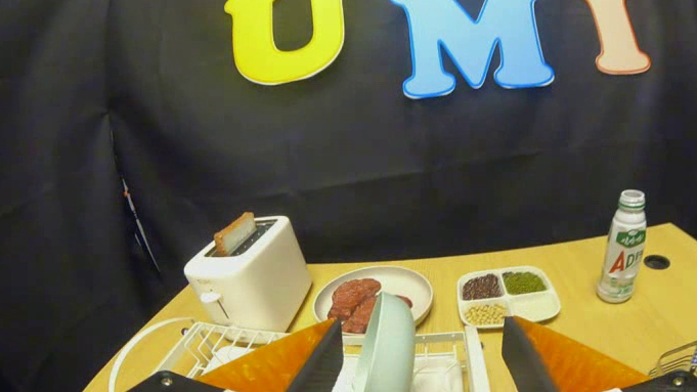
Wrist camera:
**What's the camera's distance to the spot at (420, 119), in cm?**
67.7 cm

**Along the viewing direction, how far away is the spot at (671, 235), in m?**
0.471 m

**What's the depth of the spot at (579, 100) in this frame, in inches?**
24.1 in

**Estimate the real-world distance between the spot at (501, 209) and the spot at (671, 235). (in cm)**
42.3 cm

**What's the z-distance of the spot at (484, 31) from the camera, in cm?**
60.8 cm

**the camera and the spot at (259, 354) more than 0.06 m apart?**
yes

